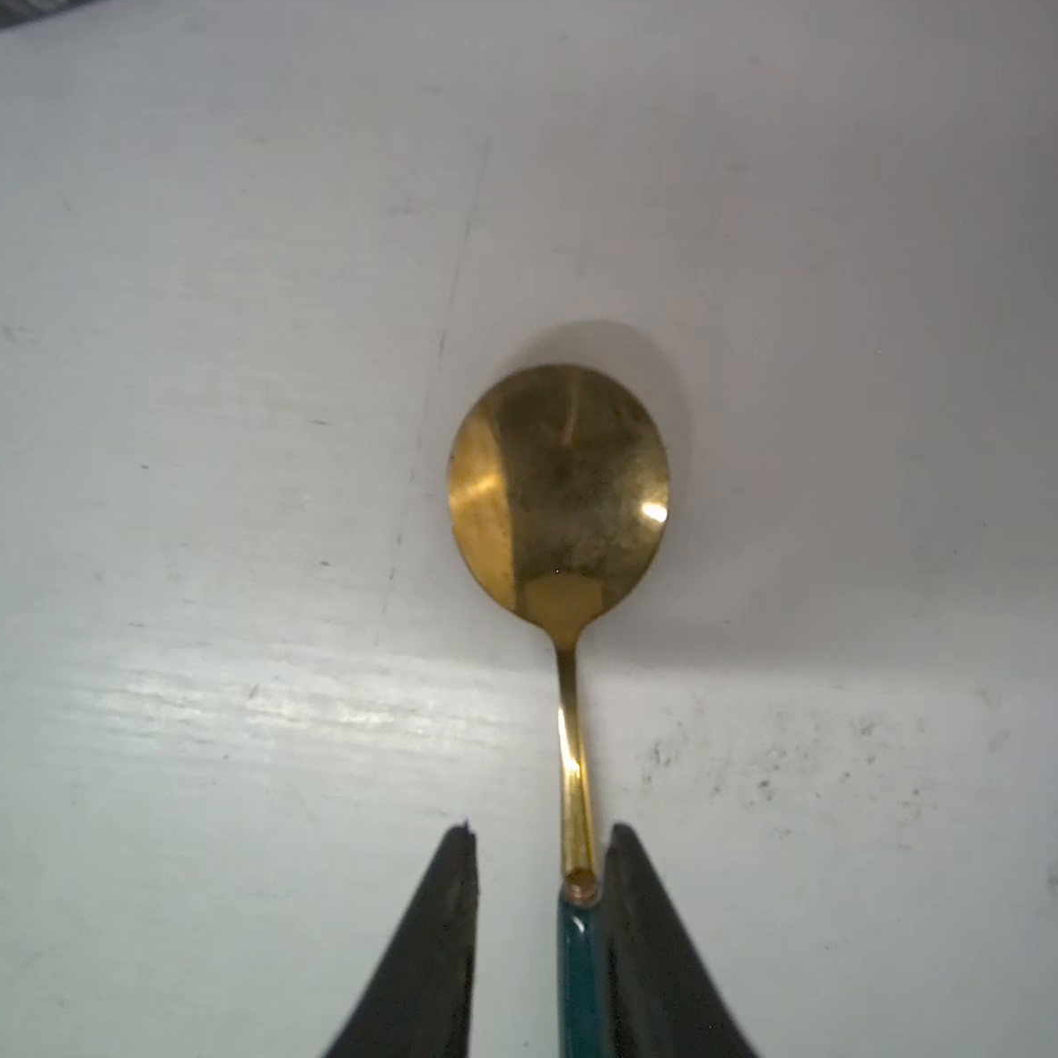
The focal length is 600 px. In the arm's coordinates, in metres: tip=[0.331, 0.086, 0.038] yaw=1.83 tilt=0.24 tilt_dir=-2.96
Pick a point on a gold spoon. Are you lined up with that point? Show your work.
Gold spoon: pixel (561, 484)
Where the gripper would land: (521, 735)
Gap right in the image ≈ 0.007 m
Gap up in the image ≈ 0.053 m
Image right, in the arm's axes = (cos(yaw), sin(yaw)) = (cos(1.83), sin(1.83)) = (-0.256, 0.967)
Image up, in the arm's axes = (-sin(yaw), cos(yaw)) = (-0.967, -0.256)
Move = gap right × image right + gap up × image up = 0.007 × (-0.256, 0.967) + 0.053 × (-0.967, -0.256) = (-0.053, -0.007) m
Target = tip + move = (0.331, 0.086) + (-0.053, -0.007) = (0.278, 0.079) m
Distance to move = √((-0.053)² + (-0.007)²) = 0.053 m
Lined up (within 0.02 m)? 0.053 ≥ 0.02, so no
